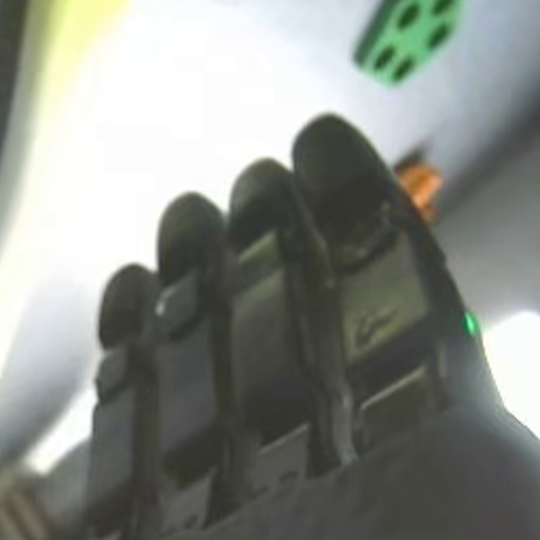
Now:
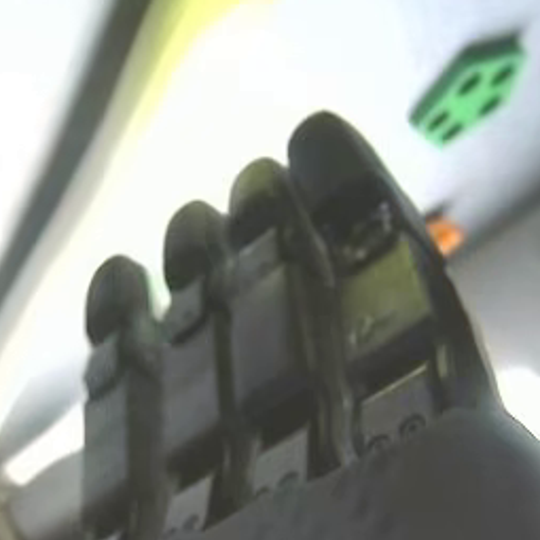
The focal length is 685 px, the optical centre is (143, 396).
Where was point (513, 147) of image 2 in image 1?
[480, 80]
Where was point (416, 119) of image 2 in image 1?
[359, 59]
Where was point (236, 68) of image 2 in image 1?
[147, 26]
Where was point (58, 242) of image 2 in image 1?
[3, 221]
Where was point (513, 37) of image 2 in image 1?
out of view
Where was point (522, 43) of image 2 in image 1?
out of view
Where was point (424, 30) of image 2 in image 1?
out of view
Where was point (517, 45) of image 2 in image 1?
out of view
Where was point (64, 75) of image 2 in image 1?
out of view
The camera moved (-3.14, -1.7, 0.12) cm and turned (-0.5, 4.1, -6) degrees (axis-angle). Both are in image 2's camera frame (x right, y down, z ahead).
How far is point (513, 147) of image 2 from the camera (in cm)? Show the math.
Same point in image 1: (480, 80)
Lens distortion: small
Without the rotation = (480, 80) rotated by (0.5, -4.1, 6) degrees = (452, 117)
Parallax in x = 452 − 513 = -61 px
Pixels from centre = 452 − 143 = 309 px
Depth = (focal length × move right − pixels from centre × move ahead) / parallax = (685 × (-3.14) − 309 × 0.12) / (-61) = (-2150.9 − 37.08) / (-61) = -2187.98 / (-61) = 35.9 cm
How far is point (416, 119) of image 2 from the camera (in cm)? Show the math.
Same point in image 1: (359, 59)
Lens distortion: small
Without the rotation = (359, 59) rotated by (0.5, -4.1, 6) degrees = (341, 80)
Parallax in x = 341 − 416 = -75 px
Pixels from centre = 341 − 143 = 198 px
Depth = (focal length × move right − pixels from centre × move ahead) / parallax = (685 × (-3.14) − 198 × 0.12) / (-75) = (-2150.9 − 23.76) / (-75) = -2174.66 / (-75) = 29.0 cm
